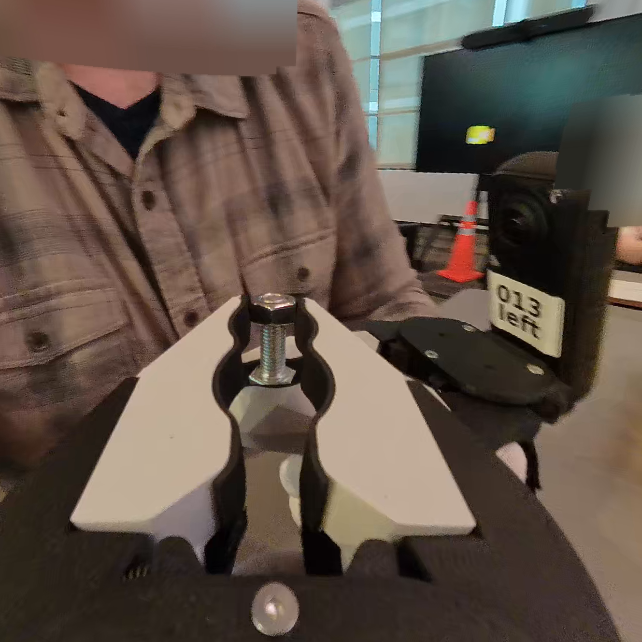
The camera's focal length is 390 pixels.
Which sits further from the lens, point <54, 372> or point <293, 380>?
point <54, 372>

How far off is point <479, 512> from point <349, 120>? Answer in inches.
14.3

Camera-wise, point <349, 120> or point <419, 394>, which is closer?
point <419, 394>

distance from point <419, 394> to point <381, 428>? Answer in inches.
0.6

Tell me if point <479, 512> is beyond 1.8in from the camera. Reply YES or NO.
YES

